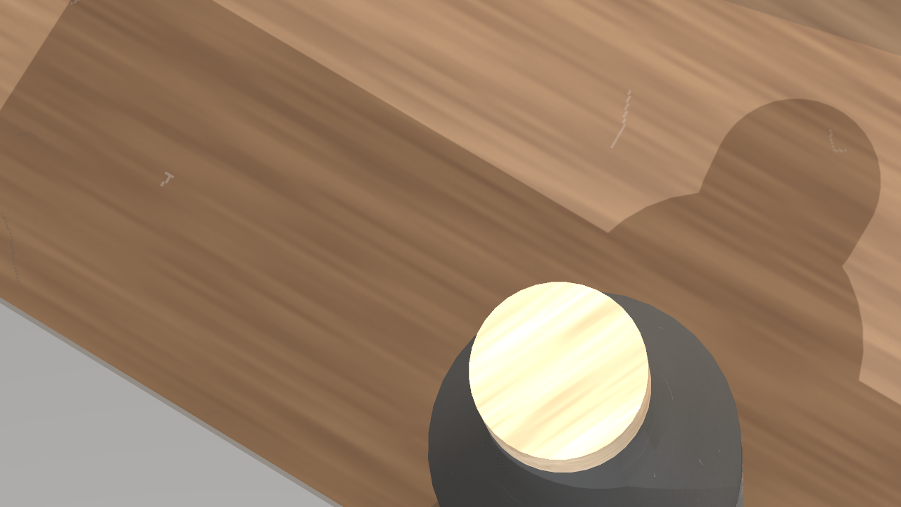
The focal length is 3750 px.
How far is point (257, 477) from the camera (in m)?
0.584
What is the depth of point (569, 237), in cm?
86.5
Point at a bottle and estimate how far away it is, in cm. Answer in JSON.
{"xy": [584, 410], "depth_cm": 62.4}
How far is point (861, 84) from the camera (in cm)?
86.6
